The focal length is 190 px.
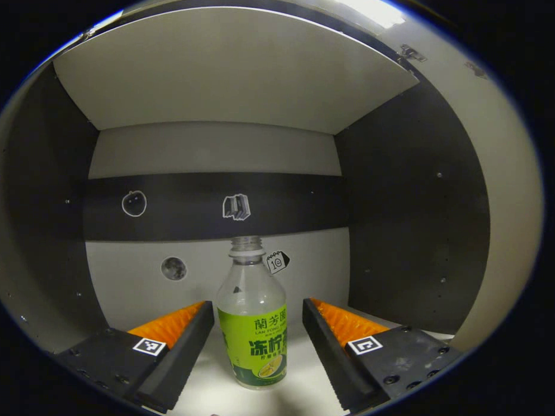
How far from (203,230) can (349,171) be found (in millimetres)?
305

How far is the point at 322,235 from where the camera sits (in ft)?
1.150

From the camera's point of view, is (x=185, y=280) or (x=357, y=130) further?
(x=357, y=130)

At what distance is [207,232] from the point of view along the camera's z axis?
0.273 m

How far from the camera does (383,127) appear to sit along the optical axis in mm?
263

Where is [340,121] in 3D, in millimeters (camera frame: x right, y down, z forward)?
(131, -196, 333)

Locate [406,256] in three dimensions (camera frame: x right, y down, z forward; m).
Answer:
(0.205, 0.083, 0.240)

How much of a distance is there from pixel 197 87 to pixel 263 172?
0.193m

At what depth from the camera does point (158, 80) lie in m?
0.161

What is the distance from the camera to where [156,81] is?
0.162 meters

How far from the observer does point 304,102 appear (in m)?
0.272

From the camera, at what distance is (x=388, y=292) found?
26.2cm

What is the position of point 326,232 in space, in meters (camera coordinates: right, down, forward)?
(0.096, 0.053, 0.355)

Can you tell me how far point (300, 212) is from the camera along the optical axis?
0.336 metres

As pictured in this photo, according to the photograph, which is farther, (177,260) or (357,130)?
(357,130)

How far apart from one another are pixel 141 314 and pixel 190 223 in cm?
20.7

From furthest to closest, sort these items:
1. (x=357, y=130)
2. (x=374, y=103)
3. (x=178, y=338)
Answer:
(x=357, y=130)
(x=374, y=103)
(x=178, y=338)

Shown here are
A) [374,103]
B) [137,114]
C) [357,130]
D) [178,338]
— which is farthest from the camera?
[357,130]

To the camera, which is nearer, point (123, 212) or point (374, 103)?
point (123, 212)

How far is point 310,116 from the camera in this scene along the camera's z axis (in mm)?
318

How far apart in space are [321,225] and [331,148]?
0.193 meters

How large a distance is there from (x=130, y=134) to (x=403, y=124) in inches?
18.00

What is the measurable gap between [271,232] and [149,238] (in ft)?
0.648
